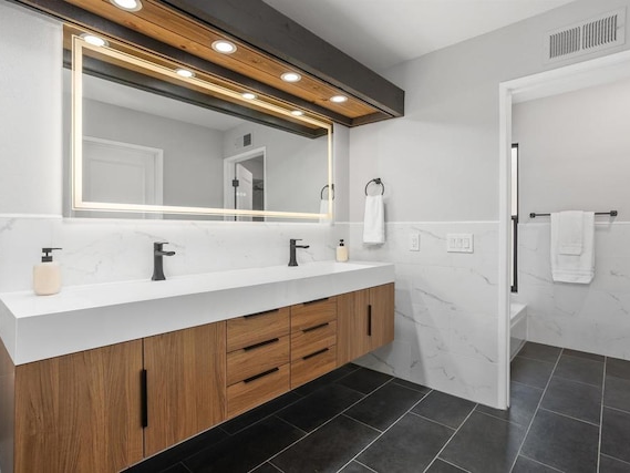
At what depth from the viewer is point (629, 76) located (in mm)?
2973

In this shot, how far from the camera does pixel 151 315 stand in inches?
46.3

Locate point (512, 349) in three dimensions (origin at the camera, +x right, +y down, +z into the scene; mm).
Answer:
(1670, 960, 3017)

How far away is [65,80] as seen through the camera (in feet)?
4.82

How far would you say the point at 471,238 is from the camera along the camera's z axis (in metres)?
2.29

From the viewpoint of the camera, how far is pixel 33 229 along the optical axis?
1367 millimetres

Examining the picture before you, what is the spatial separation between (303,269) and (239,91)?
3.83 feet

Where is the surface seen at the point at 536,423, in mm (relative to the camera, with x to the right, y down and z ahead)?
(1260, 1068, 2029)

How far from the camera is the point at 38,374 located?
0.96 metres

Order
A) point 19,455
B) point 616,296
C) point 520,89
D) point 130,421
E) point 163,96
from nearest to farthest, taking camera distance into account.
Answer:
point 19,455, point 130,421, point 163,96, point 520,89, point 616,296

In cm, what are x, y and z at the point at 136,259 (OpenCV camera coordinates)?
(-87, 11, 167)

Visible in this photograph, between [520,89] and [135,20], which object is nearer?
[135,20]

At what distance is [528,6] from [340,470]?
2597mm

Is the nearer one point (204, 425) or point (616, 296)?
point (204, 425)

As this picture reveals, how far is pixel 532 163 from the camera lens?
345cm

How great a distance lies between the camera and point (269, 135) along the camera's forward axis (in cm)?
234

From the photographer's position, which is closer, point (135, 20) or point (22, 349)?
point (22, 349)

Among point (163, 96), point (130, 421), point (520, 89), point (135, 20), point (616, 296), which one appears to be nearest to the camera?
point (130, 421)

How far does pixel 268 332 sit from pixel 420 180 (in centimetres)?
158

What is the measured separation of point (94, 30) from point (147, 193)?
2.35 feet

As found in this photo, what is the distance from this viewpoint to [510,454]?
1.75 m

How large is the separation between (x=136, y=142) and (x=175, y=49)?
1.61 ft

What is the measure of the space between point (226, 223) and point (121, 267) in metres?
0.63
